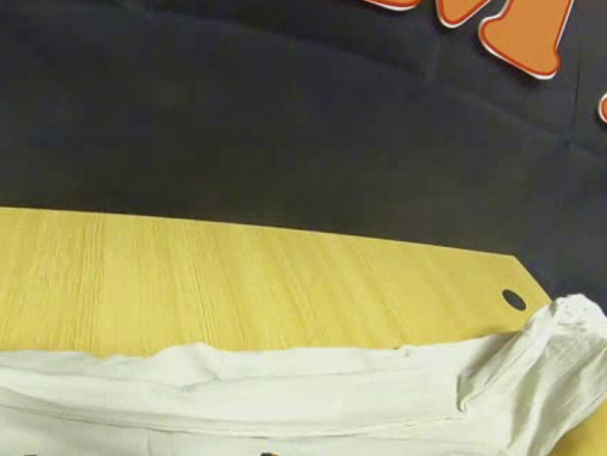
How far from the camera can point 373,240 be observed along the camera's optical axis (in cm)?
72.9

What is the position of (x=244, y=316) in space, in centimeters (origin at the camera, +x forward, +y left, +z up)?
(49.6, 6.5, -11.3)

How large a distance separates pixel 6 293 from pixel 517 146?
727mm

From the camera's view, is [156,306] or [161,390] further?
[156,306]

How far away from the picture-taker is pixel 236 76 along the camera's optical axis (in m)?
0.470

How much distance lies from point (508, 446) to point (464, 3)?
0.550 meters

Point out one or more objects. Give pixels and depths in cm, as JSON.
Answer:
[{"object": "wooden table", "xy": [208, 271], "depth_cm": 53.6}]

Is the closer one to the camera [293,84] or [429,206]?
[293,84]

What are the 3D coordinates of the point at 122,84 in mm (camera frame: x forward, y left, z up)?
(431, 181, 180)

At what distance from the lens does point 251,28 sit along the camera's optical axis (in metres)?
0.432

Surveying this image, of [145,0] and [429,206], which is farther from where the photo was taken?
[429,206]

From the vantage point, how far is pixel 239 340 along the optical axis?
1.512 ft

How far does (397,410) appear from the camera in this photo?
425 mm

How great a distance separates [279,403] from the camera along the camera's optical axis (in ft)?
1.283

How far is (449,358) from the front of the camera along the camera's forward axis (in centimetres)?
50.9

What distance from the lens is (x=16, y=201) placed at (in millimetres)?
498

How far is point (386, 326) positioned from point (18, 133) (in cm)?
52.3

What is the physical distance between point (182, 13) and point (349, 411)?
18.64 inches
